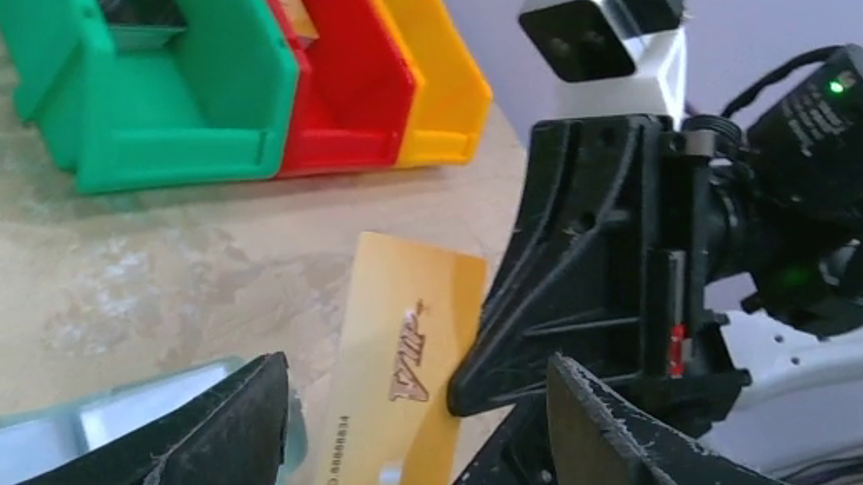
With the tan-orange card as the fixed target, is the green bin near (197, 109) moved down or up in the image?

down

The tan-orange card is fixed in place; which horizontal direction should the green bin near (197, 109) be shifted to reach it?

right

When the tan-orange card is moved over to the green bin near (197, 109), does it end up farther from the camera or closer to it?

farther

